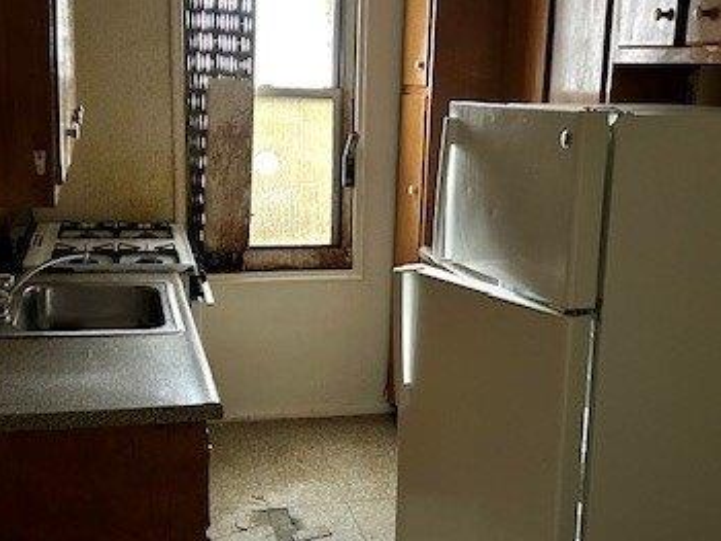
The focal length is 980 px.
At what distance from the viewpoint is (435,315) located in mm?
2597

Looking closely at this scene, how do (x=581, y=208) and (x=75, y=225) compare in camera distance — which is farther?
(x=75, y=225)

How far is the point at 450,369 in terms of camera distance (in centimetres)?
256

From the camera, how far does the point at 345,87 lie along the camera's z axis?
4.19m

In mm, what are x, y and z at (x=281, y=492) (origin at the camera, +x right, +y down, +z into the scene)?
(-289, 811, 3568)

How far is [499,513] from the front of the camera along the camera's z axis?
2.44 meters

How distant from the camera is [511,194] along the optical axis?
7.78 ft

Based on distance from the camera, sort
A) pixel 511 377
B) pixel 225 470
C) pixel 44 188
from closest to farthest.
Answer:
1. pixel 44 188
2. pixel 511 377
3. pixel 225 470

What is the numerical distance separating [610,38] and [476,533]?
154 cm

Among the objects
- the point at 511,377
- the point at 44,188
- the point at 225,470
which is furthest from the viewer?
the point at 225,470

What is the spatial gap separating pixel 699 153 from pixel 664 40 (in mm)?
604

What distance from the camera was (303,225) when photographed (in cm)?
431

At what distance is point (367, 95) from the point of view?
4.16 meters

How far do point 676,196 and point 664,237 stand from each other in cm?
10

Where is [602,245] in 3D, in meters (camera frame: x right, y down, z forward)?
(0.54, -0.05, 2.20)

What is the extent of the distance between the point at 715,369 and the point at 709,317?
5.2 inches

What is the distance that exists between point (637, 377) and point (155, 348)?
1.15 metres

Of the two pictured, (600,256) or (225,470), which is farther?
(225,470)

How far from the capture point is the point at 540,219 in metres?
2.26

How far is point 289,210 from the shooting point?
4.27 m

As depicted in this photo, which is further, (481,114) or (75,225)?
(75,225)

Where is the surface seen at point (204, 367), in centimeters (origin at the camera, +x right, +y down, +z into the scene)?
(-35, 22, 225)

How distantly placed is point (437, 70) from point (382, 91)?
0.40 m
